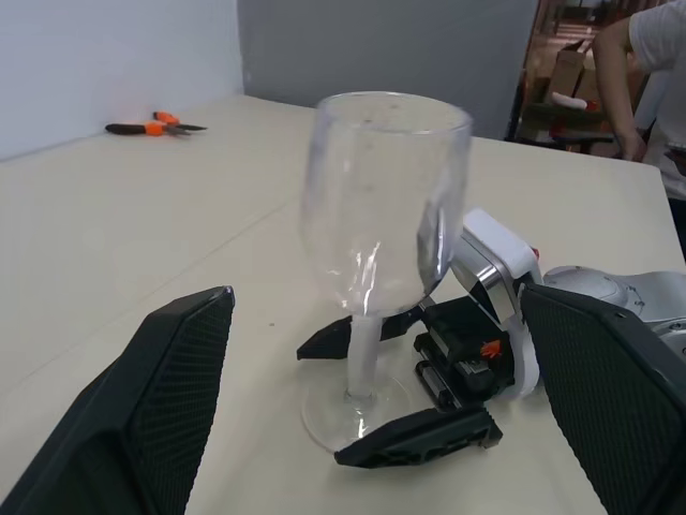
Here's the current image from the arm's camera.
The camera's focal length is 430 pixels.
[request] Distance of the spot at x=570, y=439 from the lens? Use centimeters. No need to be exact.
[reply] Estimated at 8 cm.
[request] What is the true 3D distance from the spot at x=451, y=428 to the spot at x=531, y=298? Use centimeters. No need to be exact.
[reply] approx 13 cm
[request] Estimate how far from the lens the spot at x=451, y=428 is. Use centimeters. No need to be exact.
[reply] 21 cm from the camera.
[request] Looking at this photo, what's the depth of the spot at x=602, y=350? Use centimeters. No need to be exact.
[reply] Roughly 7 cm.
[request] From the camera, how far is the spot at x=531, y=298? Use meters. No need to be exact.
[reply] Maybe 0.10 m.
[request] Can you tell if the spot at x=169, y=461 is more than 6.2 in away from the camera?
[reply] No.
